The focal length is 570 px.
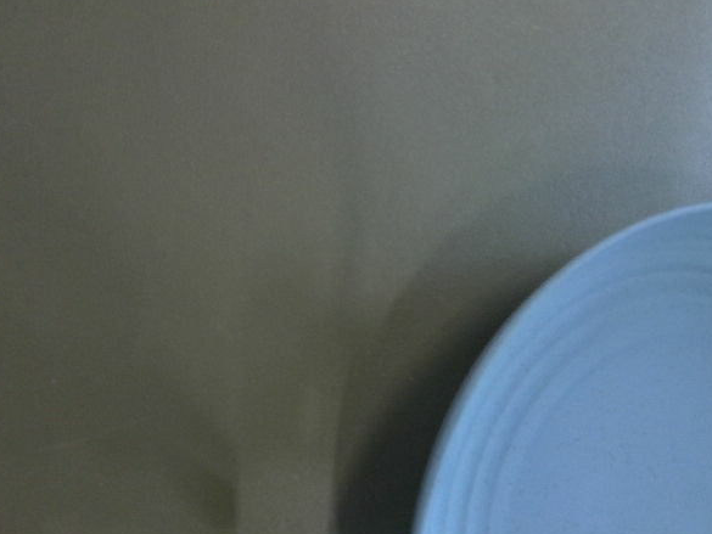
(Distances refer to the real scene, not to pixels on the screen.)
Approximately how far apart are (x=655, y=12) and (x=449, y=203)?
0.354ft

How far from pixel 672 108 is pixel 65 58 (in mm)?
199

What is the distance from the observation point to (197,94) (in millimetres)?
159

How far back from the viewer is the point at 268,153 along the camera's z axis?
0.16 metres

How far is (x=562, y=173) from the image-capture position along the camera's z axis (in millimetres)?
192

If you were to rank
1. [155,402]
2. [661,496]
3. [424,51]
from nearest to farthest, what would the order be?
1. [155,402]
2. [424,51]
3. [661,496]

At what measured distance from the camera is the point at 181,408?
156 millimetres

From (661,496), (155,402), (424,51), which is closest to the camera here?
(155,402)

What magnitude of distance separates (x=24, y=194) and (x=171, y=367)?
5.9 cm

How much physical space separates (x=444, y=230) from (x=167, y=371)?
0.09 m

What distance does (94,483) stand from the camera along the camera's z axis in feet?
0.49

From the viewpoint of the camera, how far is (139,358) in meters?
0.15

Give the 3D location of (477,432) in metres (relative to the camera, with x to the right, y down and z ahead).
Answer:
(0.037, 0.050, 0.172)

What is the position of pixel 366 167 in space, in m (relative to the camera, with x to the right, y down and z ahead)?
(0.003, -0.030, 0.173)

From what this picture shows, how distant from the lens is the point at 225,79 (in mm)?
161

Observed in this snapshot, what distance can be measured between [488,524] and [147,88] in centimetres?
16.4

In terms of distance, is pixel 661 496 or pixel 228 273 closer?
pixel 228 273

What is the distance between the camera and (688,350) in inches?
7.97

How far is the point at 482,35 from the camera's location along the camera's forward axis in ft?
0.60

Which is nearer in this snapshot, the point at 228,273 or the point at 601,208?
the point at 228,273

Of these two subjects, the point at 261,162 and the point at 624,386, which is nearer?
the point at 261,162

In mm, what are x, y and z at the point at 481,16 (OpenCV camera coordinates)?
(41, -81, 184)

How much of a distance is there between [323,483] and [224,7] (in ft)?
0.46
